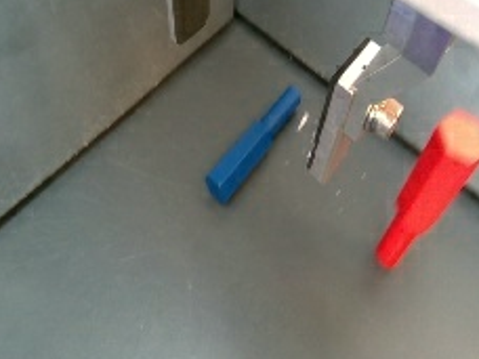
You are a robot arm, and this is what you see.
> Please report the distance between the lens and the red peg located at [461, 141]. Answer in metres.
0.150
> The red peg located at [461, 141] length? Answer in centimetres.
9.9
